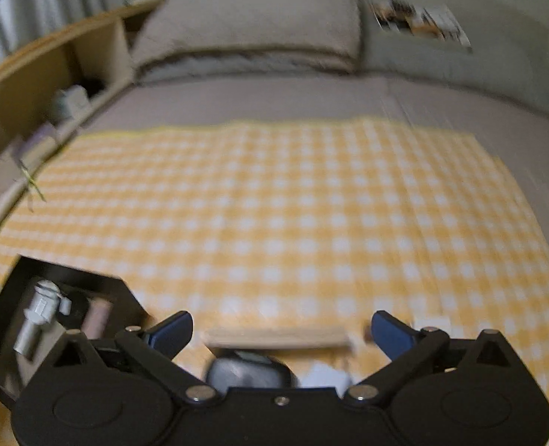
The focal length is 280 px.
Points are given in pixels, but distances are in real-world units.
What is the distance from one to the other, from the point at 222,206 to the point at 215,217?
24mm

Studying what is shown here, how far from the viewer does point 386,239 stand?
0.318m

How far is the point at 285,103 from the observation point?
0.609 meters

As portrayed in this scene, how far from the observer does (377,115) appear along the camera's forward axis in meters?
0.542

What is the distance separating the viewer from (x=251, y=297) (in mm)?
288

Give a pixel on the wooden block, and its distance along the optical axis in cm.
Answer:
[278, 338], 22.3 cm

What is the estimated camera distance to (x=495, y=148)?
1.475 ft

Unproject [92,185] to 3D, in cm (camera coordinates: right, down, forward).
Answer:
(-35.0, -7.7, 44.7)

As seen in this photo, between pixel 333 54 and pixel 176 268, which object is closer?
pixel 176 268

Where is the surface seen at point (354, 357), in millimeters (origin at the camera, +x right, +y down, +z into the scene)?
(74, 125, 230)

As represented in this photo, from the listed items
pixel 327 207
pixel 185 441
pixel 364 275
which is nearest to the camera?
pixel 185 441

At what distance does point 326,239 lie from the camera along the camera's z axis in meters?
0.330

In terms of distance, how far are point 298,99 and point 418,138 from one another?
0.301 metres

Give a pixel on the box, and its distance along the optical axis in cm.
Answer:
(73, 283), 27.0 cm

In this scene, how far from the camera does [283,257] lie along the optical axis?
32.0 centimetres

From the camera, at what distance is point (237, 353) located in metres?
0.224

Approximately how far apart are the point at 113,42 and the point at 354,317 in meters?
1.082

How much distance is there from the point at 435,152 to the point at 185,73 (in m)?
0.758

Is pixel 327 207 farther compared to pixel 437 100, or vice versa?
pixel 437 100
